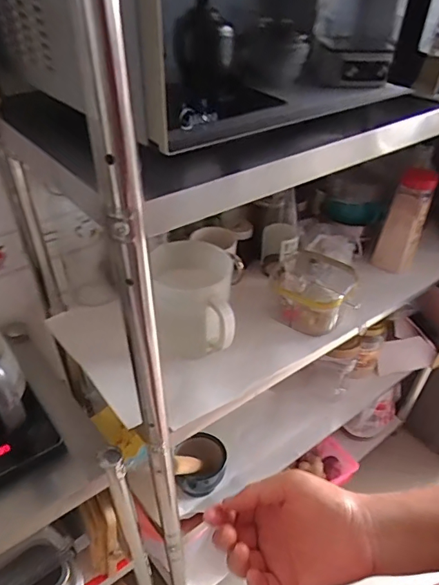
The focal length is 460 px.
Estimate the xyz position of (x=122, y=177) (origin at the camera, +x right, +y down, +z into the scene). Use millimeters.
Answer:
(-82, -91, 412)

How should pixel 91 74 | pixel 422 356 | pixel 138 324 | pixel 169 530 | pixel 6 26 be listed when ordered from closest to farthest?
pixel 91 74 → pixel 138 324 → pixel 6 26 → pixel 169 530 → pixel 422 356

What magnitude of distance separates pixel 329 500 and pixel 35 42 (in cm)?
54.9

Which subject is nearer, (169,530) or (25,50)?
(25,50)

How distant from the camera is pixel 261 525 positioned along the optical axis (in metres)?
0.344

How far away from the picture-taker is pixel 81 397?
1004mm

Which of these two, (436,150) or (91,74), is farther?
(436,150)

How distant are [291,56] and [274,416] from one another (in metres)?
1.916

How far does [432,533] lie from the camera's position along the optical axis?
30.3 cm

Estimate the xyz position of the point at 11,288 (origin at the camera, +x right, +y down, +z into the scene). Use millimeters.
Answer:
(-378, 4, 849)

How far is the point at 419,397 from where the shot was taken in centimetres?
160.5

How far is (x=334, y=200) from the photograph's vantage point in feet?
3.613

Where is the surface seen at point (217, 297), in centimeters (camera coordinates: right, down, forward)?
(-0.3, 1.7, 71.2)

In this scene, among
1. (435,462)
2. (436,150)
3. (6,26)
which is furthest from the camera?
(435,462)

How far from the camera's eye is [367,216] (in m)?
1.097

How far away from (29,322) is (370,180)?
764 mm

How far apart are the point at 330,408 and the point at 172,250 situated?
2.307 feet

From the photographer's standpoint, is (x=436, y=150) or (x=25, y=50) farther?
(x=436, y=150)

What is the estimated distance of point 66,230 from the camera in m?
0.864

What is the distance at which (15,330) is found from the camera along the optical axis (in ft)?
2.853

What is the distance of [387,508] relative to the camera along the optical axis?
31.6 cm

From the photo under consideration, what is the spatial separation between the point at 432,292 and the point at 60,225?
0.945 meters

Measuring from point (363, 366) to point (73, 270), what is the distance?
2.674 ft
